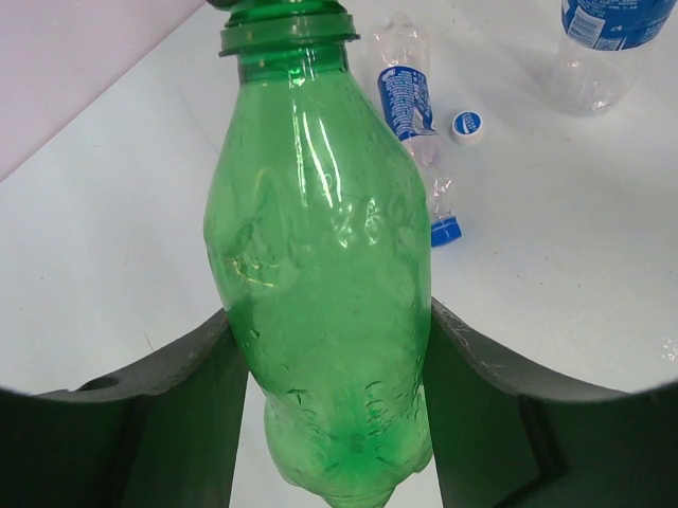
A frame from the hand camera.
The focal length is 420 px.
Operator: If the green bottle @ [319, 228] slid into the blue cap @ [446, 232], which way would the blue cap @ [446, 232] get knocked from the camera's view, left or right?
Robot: right
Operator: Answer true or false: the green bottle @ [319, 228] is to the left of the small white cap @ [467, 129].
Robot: true
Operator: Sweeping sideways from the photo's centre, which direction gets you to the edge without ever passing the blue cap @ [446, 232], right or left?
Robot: left
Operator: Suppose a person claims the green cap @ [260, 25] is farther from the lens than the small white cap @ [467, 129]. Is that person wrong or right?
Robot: wrong
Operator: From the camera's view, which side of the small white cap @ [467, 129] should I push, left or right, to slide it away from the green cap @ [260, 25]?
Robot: left
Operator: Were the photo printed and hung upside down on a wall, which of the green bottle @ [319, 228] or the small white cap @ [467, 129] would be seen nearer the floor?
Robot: the small white cap
